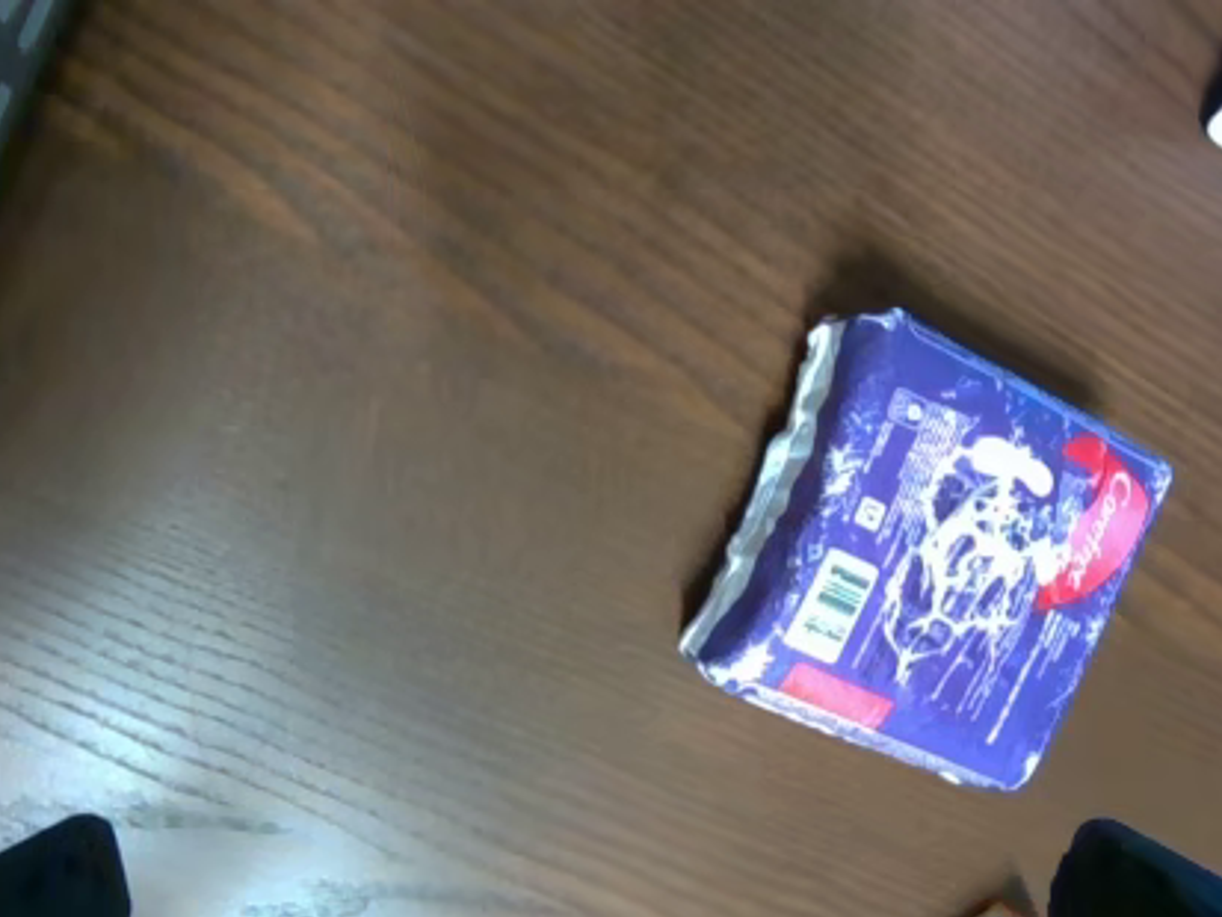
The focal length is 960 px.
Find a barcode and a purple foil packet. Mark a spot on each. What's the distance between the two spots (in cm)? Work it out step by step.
Barcode: at (829, 610), depth ~ 29.6 cm
Purple foil packet: at (954, 501), depth ~ 30.0 cm
Difference in the image plane ~ 5.2 cm
Depth difference = 30.0 - 29.6 = 0.4 cm
Distance = sqrt(difference in the image plane**2 + depth difference**2) = sqrt(5.2**2 + 0.4**2) = 5.2 cm
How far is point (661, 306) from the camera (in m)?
0.328
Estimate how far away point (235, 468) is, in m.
0.303
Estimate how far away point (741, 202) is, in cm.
32.9
